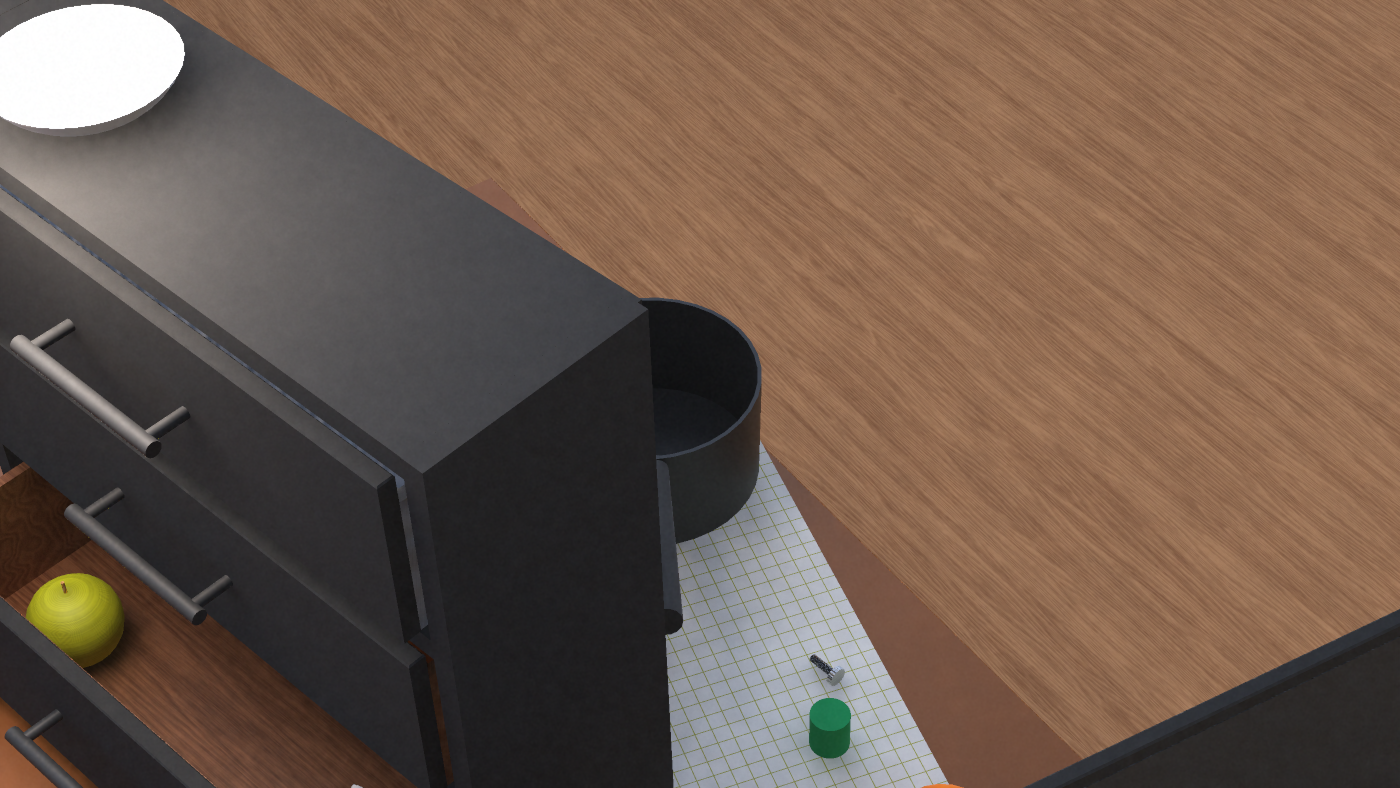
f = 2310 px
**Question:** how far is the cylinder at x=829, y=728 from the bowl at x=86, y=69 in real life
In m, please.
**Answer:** around 0.63 metres

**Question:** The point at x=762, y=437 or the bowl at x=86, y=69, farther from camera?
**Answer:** the point at x=762, y=437

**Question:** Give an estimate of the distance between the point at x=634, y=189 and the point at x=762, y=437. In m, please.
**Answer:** around 0.50 metres

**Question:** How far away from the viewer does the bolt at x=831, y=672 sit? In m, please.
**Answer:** around 1.59 metres

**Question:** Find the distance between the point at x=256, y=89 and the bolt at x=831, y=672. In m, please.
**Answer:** around 0.56 metres

